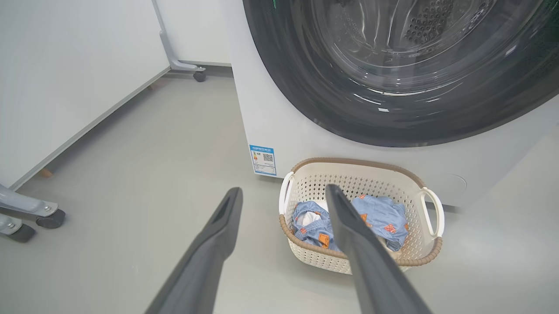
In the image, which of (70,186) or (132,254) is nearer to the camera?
(132,254)

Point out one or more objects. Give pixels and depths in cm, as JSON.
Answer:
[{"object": "basket", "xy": [357, 162], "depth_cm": 48.7}, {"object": "clothes", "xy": [380, 216], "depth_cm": 42.9}, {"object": "door", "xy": [305, 87], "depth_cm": 37.6}]

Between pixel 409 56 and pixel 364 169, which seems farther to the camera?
pixel 364 169

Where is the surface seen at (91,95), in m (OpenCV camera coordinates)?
(-0.633, -0.190, 0.705)

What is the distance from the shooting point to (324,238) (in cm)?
38.4

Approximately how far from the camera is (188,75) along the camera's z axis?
3.785 feet

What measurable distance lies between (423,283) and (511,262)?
0.22 meters

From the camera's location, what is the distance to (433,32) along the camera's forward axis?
33.0 centimetres

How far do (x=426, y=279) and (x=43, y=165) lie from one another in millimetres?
1035

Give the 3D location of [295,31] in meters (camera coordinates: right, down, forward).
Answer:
(0.025, -0.186, 0.332)

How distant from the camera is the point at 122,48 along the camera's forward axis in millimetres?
780

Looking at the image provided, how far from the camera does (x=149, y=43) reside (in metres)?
0.90

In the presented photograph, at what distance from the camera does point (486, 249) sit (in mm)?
465

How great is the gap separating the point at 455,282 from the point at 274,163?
0.46m

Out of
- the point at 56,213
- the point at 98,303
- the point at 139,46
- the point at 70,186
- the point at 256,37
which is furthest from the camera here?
the point at 139,46

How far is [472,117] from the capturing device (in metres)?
0.32

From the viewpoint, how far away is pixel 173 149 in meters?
0.74

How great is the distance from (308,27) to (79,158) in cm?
85.0
